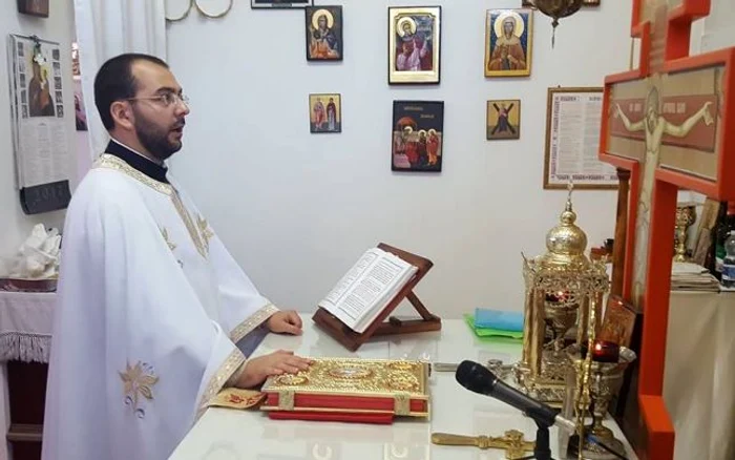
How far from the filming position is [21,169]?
2.75 meters

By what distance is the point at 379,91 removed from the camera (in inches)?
130

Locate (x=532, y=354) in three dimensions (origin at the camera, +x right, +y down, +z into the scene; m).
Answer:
(0.37, 0.27, 1.59)

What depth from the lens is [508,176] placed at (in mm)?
3320

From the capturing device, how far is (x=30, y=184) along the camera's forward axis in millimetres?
2803

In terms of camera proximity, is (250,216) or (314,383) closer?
(314,383)

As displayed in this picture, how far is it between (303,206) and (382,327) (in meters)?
1.43

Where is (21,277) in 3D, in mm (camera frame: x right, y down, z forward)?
(-1261, 174, 2633)

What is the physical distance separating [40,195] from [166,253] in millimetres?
1168

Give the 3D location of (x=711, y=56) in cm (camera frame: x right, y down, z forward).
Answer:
(49, -25, 103)

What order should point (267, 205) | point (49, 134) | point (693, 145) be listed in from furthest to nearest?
point (267, 205) > point (49, 134) > point (693, 145)

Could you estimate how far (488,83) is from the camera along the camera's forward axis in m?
3.26

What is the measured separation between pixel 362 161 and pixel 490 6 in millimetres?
892

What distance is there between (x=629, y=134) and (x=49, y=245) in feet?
7.09

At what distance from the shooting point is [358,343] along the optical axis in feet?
6.49

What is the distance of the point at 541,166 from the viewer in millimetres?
3301

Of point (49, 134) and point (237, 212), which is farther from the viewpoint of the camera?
point (237, 212)

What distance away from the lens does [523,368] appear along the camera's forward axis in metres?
1.62

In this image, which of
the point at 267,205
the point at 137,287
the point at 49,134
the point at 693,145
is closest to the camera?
the point at 693,145

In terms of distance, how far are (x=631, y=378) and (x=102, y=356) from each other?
4.68 feet

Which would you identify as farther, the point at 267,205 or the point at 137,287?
the point at 267,205

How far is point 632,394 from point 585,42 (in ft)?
7.09

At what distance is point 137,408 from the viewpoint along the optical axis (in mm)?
1942
